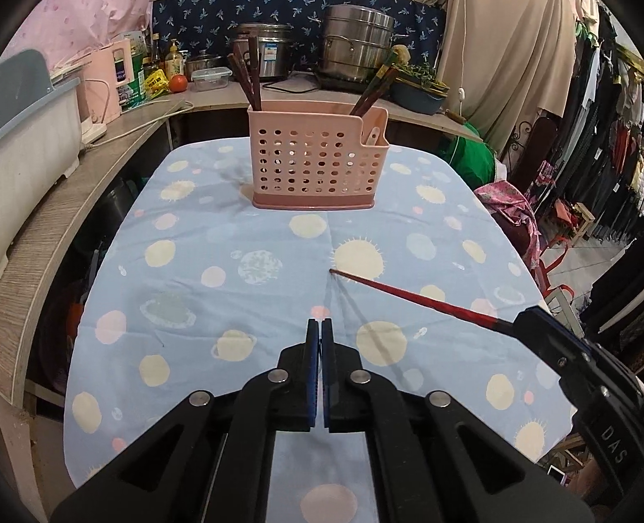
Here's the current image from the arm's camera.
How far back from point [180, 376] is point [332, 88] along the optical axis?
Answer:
The gap is 59.4cm.
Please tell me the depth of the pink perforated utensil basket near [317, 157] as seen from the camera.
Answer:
Somewhere near 30.4cm.
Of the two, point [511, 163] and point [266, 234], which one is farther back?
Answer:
Point [511, 163] sits farther back.
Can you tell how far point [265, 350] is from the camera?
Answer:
I'd say 22.8cm.
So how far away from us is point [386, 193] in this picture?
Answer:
I'd estimate 41.5cm.
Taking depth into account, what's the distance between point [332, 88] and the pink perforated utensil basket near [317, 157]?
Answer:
Straight line: 70.8cm.
